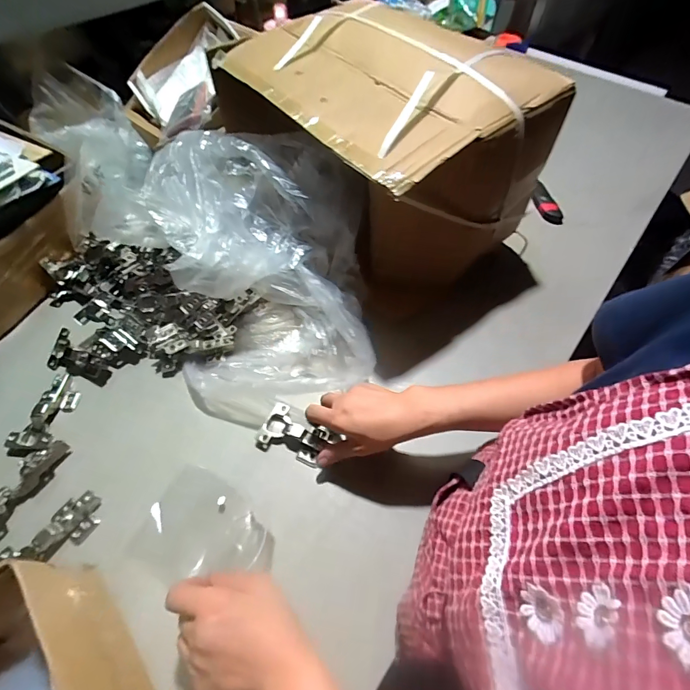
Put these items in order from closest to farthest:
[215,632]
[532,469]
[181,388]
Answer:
1. [532,469]
2. [215,632]
3. [181,388]

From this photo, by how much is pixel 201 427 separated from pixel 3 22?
0.776 metres

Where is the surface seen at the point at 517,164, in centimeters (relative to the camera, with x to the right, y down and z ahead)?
(24.3, -25.5, 53.6)

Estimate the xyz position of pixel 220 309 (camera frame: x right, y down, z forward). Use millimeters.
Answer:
(-203, -60, 636)

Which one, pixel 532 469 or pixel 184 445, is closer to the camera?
pixel 532 469

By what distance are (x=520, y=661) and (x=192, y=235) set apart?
0.569 metres

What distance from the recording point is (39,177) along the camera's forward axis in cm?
59.5

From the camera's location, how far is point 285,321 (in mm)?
641

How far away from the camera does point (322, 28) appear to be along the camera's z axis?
0.603 m

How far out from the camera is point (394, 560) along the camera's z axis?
1.536 feet

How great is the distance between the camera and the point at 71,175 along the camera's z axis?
63.8 centimetres

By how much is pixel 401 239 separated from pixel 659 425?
46.7 cm

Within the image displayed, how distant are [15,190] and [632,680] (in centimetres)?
80.7

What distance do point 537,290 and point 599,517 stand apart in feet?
1.848

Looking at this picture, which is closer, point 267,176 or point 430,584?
point 430,584

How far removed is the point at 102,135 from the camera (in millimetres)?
771

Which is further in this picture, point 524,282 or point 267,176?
point 524,282

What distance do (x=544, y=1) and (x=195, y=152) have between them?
82.07 inches

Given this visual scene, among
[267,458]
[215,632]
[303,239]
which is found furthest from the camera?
[303,239]

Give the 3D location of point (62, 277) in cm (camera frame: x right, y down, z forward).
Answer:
(-47.8, -11.6, 66.3)

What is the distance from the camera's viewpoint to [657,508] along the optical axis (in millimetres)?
196

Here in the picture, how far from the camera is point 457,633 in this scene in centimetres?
25.9

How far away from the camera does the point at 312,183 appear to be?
1.937 feet
